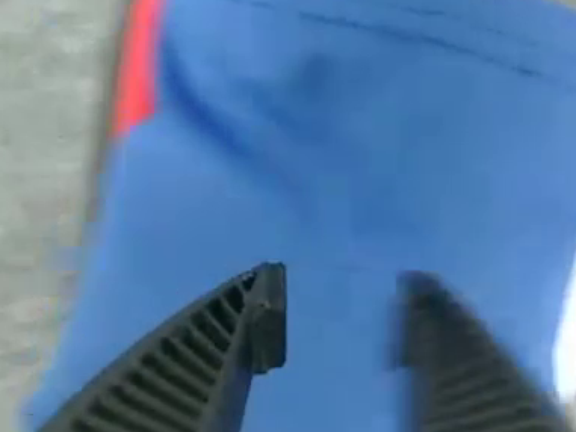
Comparing the spot at column 14, row 281 and the folded blue shirt seen at column 354, row 144, the smaller distance from the camera belongs to the folded blue shirt seen at column 354, row 144.
The estimated depth of the spot at column 495, row 106 from the camera is 21.3 centimetres.
The photo places the spot at column 328, row 195 at a depth of 22.4 centimetres.
Checking the spot at column 182, row 379 against the spot at column 460, row 88, the farther from the camera turns out to be the spot at column 460, row 88.
The camera is separated from the spot at column 303, row 77 by 22.5 centimetres.
From the viewpoint of this photo, the spot at column 34, row 101 is 25.1 centimetres away.
